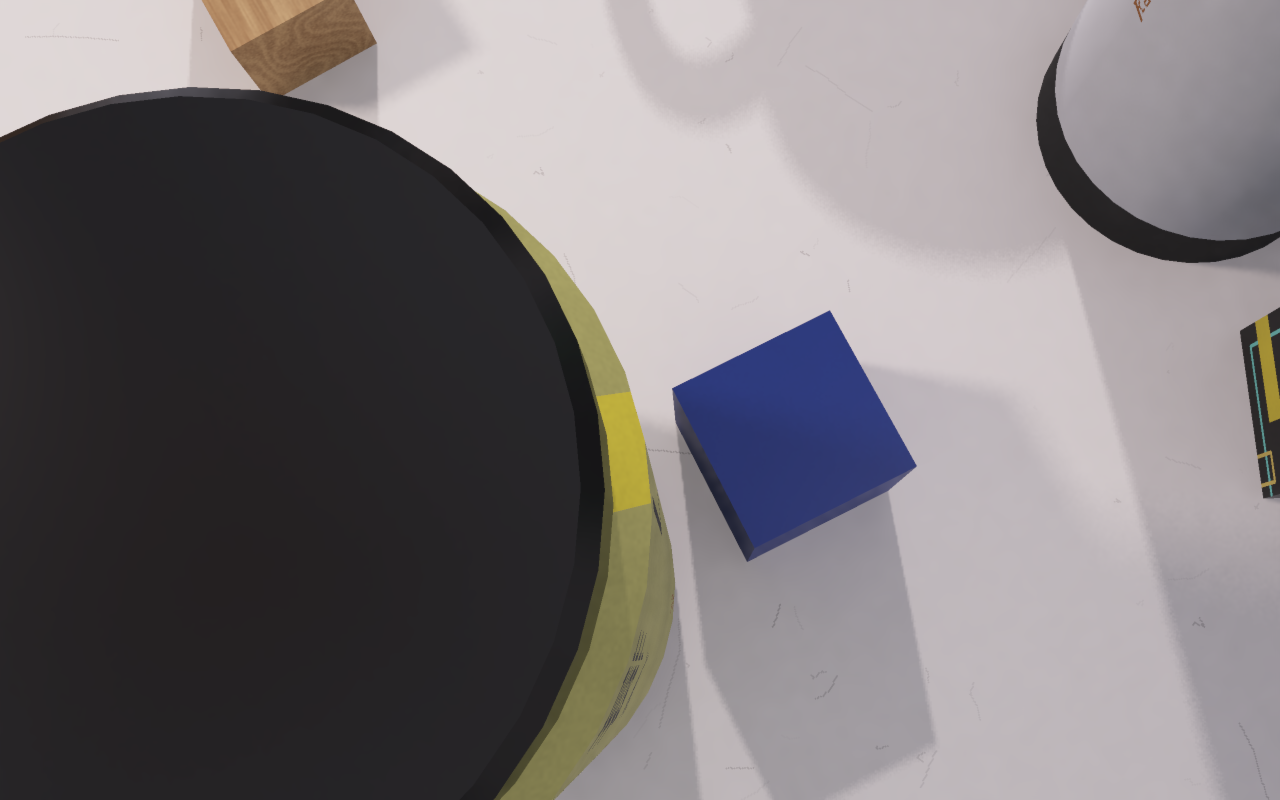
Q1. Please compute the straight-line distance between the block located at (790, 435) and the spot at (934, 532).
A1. About 2.0 inches

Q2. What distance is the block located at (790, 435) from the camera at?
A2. About 8.8 inches

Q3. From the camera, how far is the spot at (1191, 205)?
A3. About 9.2 inches

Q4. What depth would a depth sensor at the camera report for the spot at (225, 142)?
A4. About 4.4 inches

